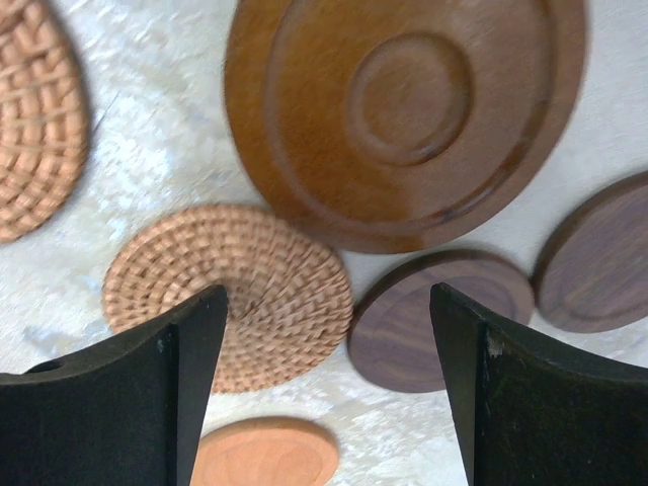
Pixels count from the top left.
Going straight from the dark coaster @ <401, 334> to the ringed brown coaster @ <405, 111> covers 0.10 m.
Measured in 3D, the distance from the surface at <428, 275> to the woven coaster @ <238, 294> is 0.08 m.
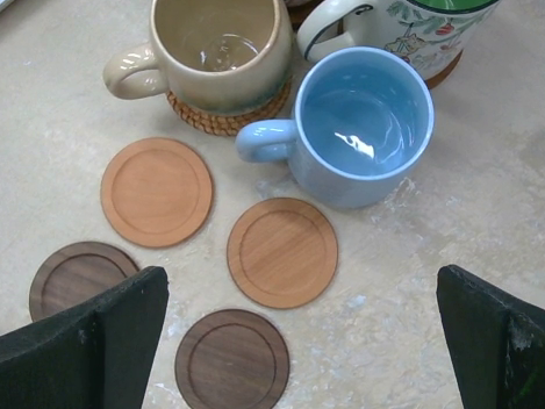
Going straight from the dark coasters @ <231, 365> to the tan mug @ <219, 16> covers 0.27 m.
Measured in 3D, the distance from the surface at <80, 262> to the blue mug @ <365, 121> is 0.26 m.
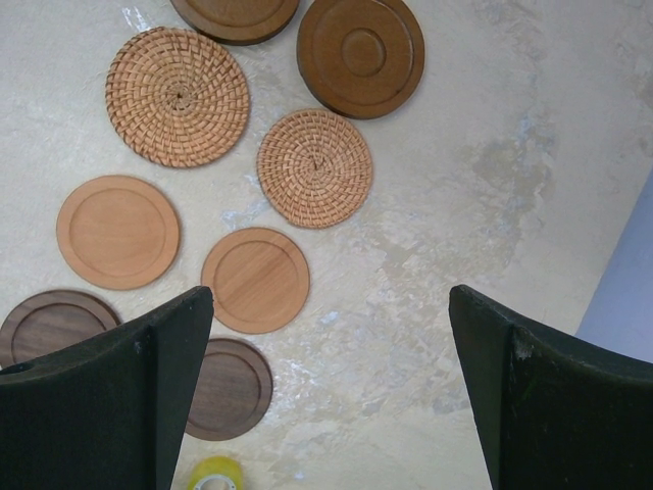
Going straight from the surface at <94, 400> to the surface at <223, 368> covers 0.28 m.
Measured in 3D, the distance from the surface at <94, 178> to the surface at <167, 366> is 0.26 m.
